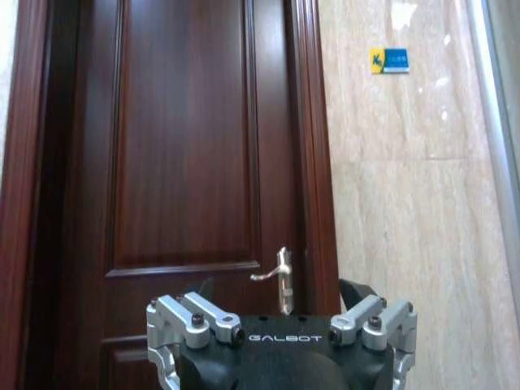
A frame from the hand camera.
Need to know how long the blue-yellow sticker at <385, 60> is before moving on. [cm]
roughly 11.9 centimeters

I'd like the distance from the camera to the door handle at <284, 268>. [cm]
roughly 76.9 centimeters

How far do you reckon the door handle at <284, 268> is from the blue-yellow sticker at <385, 60>, in cm?
roughly 56.5 centimeters

What's the z-distance of the blue-yellow sticker at <385, 60> from the camera, in cm?
roughly 81.0 centimeters

